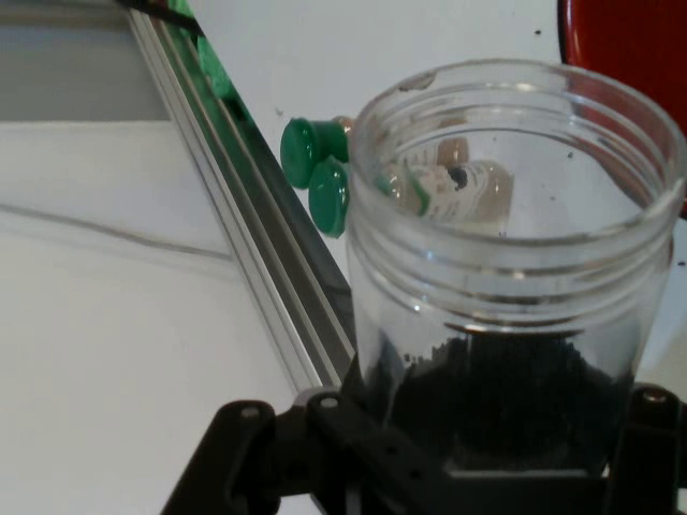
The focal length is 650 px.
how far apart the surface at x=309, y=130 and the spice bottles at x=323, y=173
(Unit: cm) 3.1 centimetres
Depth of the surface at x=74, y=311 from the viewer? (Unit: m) 0.674 metres
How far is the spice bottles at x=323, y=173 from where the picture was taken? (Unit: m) 0.313 metres
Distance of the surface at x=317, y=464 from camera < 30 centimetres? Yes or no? yes
